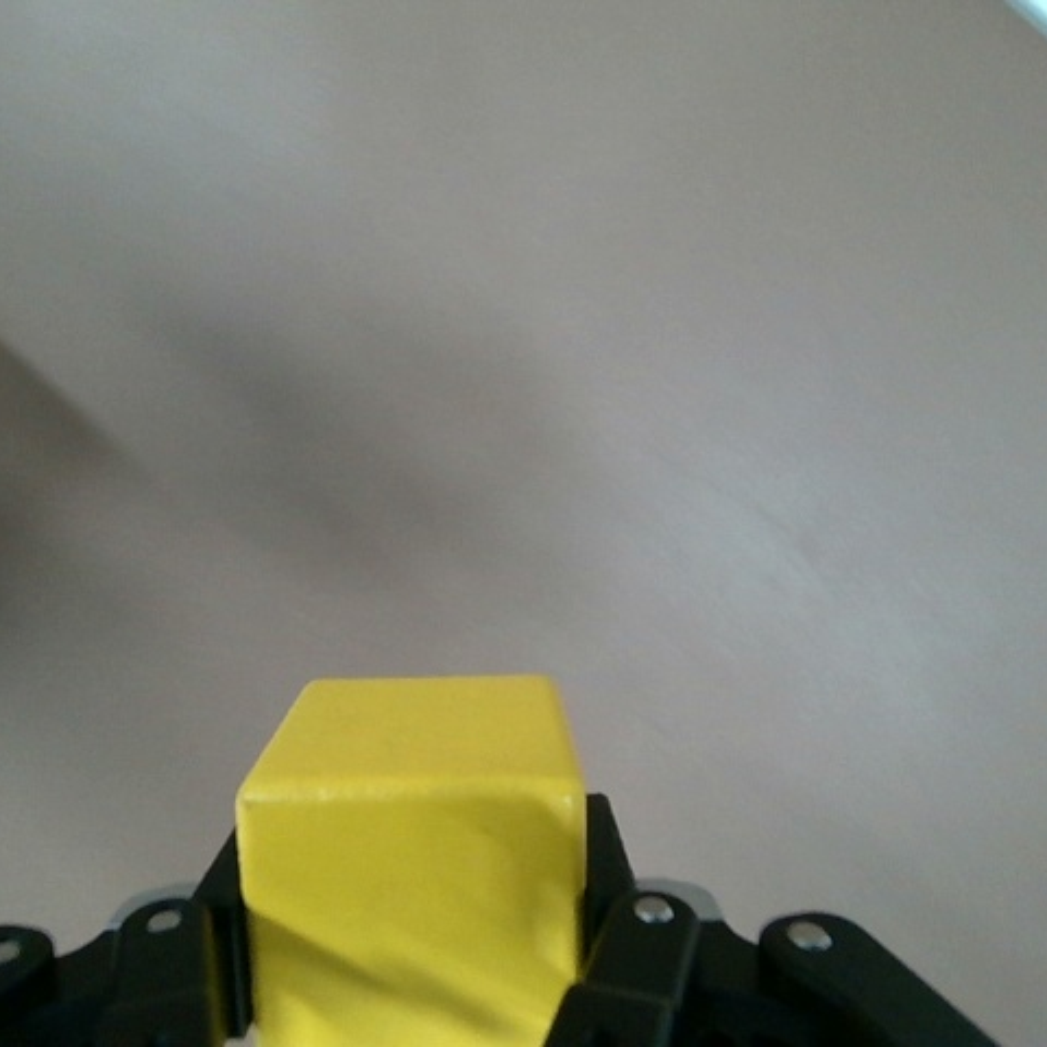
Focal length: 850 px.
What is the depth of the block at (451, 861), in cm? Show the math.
Real size ~ 4.7 cm
Edges: (241, 861), (583, 861)
Apparent size = 583 - 241 = 342 px
Distance from the camera = focal length * real size / apparent size = 850 * 4.7 / 342 = 11.7 cm
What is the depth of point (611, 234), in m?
0.350
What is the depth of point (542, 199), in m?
0.351
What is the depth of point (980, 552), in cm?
35.2
